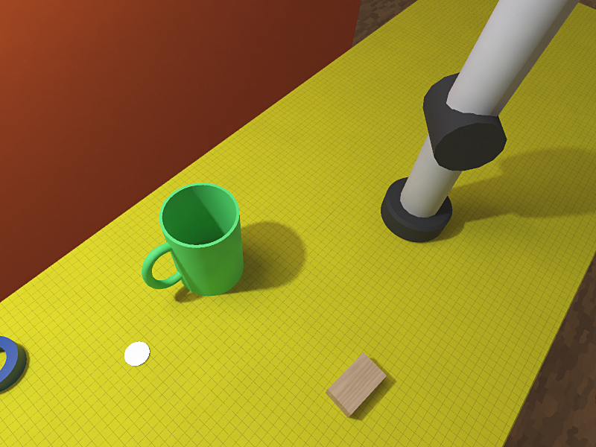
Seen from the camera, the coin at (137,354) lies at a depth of 44.4 cm.
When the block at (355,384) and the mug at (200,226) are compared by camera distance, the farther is the mug.
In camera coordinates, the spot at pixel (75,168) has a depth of 81.3 cm.
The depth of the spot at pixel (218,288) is 47.7 cm.
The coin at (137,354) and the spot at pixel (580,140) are 73.7 cm apart.
